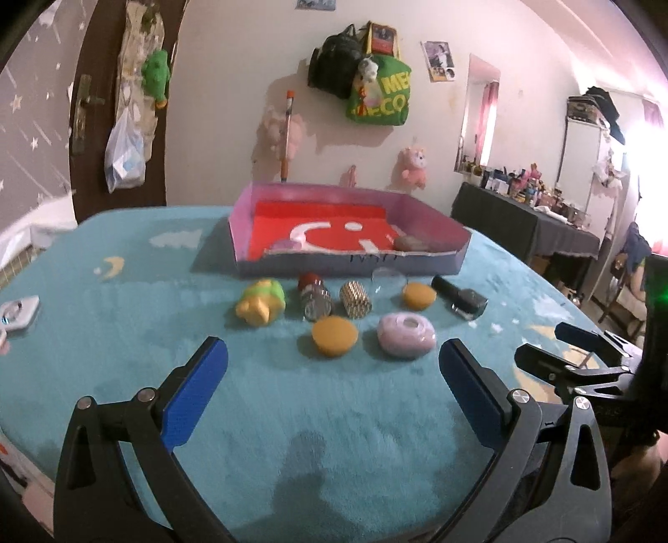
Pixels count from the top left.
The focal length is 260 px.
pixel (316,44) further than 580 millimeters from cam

yes

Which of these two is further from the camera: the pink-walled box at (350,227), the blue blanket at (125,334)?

pink-walled box

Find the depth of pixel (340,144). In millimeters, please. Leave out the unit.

1287

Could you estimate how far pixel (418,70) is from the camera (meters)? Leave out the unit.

1.114

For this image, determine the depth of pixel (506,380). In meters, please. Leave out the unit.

0.178

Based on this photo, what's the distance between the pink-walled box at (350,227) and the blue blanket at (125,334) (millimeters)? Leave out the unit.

387

